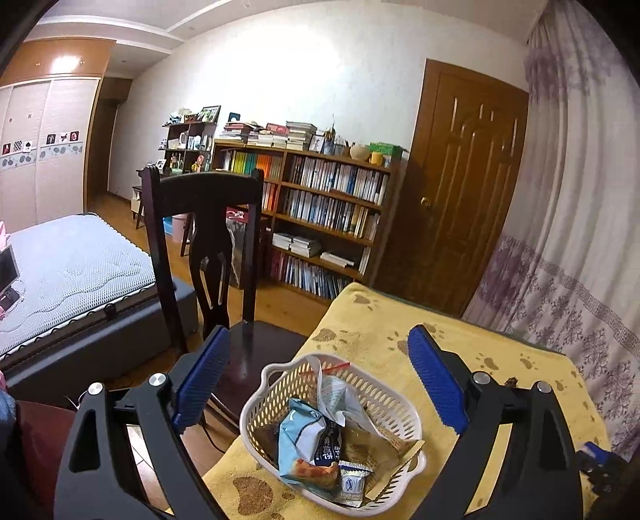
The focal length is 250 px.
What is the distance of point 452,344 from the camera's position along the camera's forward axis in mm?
461

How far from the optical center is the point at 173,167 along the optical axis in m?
2.469

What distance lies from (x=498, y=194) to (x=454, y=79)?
943 millimetres

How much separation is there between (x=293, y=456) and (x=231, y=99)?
2.841 meters

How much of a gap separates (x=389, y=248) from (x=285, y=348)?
4.319 feet

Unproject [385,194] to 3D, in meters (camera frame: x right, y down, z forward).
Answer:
(0.456, -0.458, 1.582)

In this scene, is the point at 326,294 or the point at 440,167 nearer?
the point at 440,167

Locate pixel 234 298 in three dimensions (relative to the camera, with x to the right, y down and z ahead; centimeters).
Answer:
(-62.1, 26.9, 174.5)

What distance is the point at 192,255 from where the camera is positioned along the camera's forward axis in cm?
59.3

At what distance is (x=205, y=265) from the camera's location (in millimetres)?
646

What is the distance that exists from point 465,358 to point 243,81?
2828mm

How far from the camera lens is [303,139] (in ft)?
5.380

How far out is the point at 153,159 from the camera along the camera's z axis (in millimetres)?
2868

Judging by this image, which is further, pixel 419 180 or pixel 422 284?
pixel 422 284

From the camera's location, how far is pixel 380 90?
1531mm

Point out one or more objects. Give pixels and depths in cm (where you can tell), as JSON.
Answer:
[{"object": "brown door", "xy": [460, 192], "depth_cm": 152.0}, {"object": "dark wooden chair", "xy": [204, 248], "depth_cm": 62.6}, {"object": "white basket", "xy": [408, 404], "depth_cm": 23.6}, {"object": "grey bed", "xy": [68, 272]}, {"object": "blue-and-white chip bag", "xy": [306, 448], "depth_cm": 16.5}, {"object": "crumpled clear wrapper", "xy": [340, 396]}]

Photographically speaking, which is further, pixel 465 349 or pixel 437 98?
pixel 437 98

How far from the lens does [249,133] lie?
1.824 m
